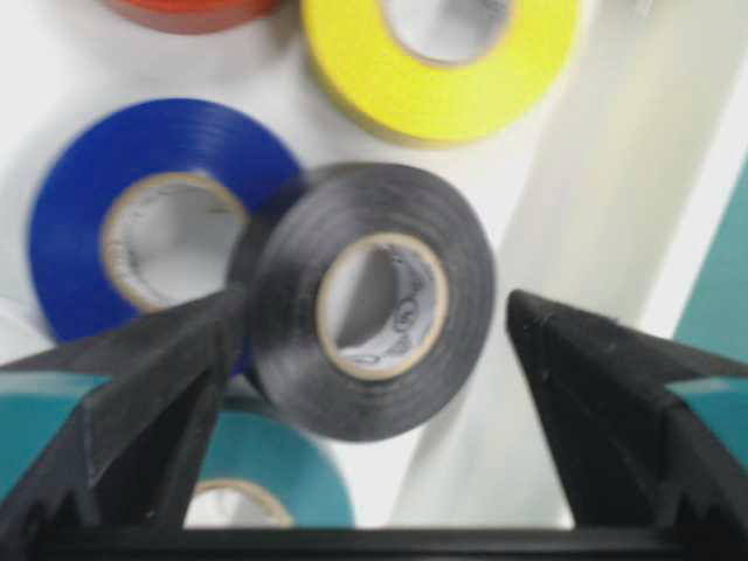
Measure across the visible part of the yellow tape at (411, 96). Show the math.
Physical size: about 6.4 cm
Endpoints: (320, 71), (558, 71)
Size in pixels = 558 - 320 = 238 px
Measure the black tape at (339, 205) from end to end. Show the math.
Physical size: about 7.1 cm
Endpoints: (340, 166), (393, 435)
Size in pixels = sqrt((393 - 340)^2 + (435 - 166)^2) = 274 px
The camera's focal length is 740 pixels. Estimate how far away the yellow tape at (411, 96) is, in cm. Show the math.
Depth = focal length * physical size / size in pixels = 740 * 6.4 / 238 = 19.9 cm
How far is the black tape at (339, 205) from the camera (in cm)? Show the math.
Depth = focal length * physical size / size in pixels = 740 * 7.1 / 274 = 19.2 cm
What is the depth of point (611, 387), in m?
0.11
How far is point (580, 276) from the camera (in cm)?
21.9
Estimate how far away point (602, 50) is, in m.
0.22
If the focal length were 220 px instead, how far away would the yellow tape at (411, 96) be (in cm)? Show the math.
Depth = focal length * physical size / size in pixels = 220 * 6.4 / 238 = 5.9 cm
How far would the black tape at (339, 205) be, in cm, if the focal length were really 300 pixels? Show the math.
Depth = focal length * physical size / size in pixels = 300 * 7.1 / 274 = 7.8 cm
